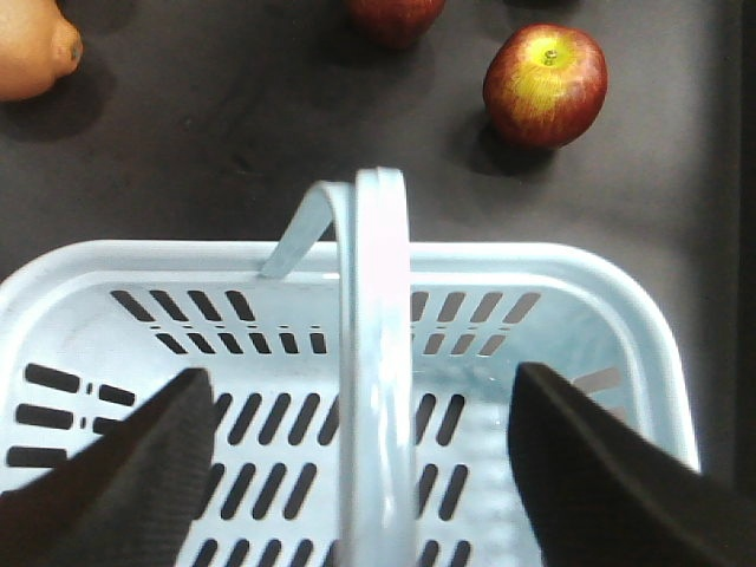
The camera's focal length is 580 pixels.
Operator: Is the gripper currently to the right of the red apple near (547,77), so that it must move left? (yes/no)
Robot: No
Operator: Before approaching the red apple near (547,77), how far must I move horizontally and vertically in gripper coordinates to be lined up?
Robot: 11.2 cm right, then 4.6 cm up
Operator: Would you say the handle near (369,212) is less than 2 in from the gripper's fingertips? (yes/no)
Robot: Yes
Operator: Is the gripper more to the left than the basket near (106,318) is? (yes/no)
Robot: No
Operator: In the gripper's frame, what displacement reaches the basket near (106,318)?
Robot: 11.6 cm left, then 4.9 cm down, then 13.6 cm forward
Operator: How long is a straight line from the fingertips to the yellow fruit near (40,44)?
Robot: Approximately 37.8 cm
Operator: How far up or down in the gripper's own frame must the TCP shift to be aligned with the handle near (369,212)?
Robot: 3.8 cm up
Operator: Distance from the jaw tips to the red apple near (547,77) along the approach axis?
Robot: Approximately 26.0 cm
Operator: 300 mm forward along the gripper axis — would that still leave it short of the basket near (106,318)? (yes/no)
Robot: No
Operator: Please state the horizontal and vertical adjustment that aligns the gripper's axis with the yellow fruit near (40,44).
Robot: 20.9 cm left, then 6.4 cm up
